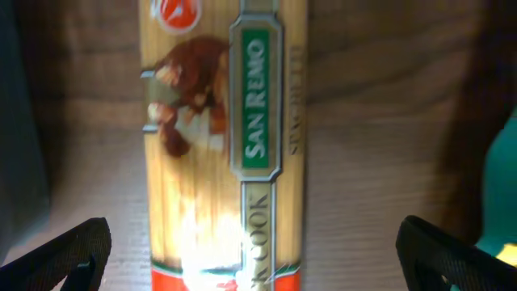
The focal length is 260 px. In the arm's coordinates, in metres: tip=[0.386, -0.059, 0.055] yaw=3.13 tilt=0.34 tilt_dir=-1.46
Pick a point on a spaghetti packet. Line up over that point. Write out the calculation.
Spaghetti packet: pixel (215, 162)
Going straight down, the gripper lands at: (259, 206)
Error right in the image ≈ -0.022 m
Error up in the image ≈ 0.023 m
Image right, in the arm's axes = (cos(yaw), sin(yaw)) = (cos(3.13), sin(3.13)) = (-1.000, 0.012)
Image up, in the arm's axes = (-sin(yaw), cos(yaw)) = (-0.012, -1.000)
Move = error right × image right + error up × image up = -0.022 × (-1.000, 0.012) + 0.023 × (-0.012, -1.000) = (0.022, -0.023) m
Target = tip + move = (0.386, -0.059) + (0.022, -0.023) = (0.408, -0.082) m
Distance to move = √(0.022² + (-0.023)²) = 0.032 m
Already lined up (within 0.02 m)? 0.032 ≥ 0.02, so no
